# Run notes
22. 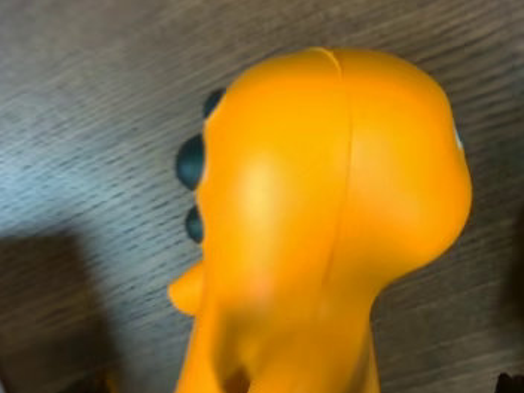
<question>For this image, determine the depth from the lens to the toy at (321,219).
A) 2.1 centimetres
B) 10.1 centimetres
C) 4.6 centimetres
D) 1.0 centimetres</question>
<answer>B</answer>
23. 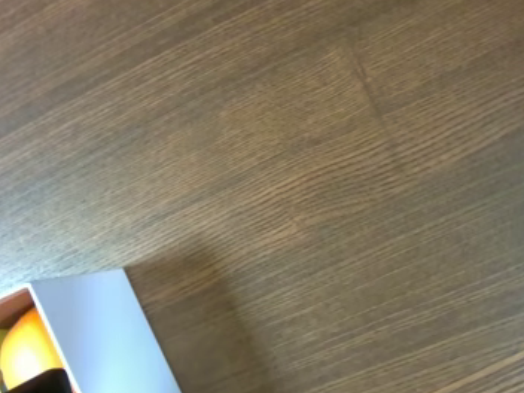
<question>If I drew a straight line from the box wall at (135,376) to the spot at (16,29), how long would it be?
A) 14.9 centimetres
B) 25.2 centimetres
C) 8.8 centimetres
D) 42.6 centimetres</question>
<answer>B</answer>
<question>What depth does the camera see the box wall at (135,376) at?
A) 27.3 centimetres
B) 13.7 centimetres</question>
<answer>A</answer>
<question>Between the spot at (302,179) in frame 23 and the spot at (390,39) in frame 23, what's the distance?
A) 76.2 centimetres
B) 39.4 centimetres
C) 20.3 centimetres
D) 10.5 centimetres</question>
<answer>D</answer>
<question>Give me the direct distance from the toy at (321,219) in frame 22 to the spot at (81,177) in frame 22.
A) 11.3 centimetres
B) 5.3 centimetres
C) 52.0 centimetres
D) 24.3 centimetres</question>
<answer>A</answer>
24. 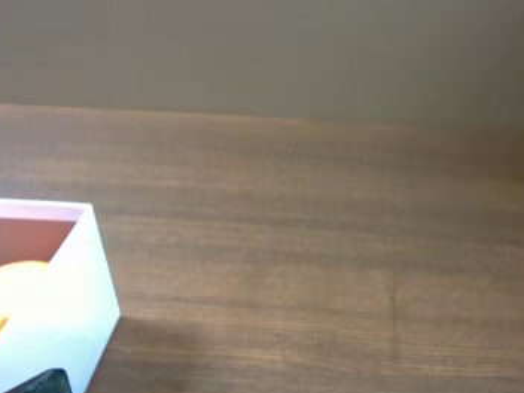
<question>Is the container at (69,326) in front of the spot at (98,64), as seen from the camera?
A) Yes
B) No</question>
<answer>A</answer>
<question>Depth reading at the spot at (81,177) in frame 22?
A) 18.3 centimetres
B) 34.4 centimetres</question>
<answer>A</answer>
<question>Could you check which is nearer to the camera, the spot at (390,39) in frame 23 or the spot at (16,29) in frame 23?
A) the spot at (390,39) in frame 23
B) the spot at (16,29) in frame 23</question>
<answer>A</answer>
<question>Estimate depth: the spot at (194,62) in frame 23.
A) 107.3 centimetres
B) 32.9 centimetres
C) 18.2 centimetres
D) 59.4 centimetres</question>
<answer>B</answer>
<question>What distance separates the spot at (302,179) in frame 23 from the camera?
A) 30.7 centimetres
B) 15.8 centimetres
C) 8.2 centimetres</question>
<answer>A</answer>
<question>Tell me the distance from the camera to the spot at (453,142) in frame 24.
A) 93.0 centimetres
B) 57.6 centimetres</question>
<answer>B</answer>
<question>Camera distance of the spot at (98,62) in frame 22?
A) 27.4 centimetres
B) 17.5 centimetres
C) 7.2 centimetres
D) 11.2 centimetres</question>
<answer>B</answer>
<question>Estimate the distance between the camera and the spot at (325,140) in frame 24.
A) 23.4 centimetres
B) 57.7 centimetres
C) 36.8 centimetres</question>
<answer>B</answer>
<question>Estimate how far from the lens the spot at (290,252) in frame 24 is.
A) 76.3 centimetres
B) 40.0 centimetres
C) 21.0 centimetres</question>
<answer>B</answer>
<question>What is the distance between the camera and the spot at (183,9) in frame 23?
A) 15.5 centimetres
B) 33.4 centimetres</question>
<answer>B</answer>
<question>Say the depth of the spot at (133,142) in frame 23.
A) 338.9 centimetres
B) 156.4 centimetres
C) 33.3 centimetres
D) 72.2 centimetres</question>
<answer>C</answer>
